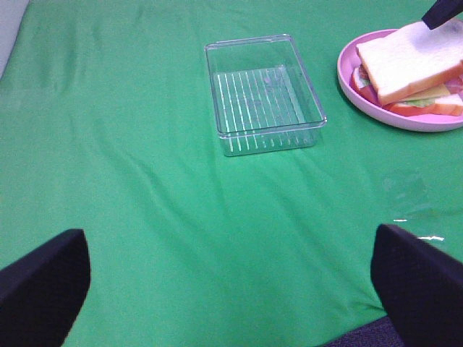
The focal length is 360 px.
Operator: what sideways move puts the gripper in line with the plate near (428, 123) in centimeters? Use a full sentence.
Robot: Measured left/right from the fingertips, the plate near (428, 123) sits 24.9 centimeters right.
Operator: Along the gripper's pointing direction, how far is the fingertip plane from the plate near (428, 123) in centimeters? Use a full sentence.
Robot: Projected onto the approach axis, the distance from the fingertips to the plate near (428, 123) comes to 32.5 centimeters.
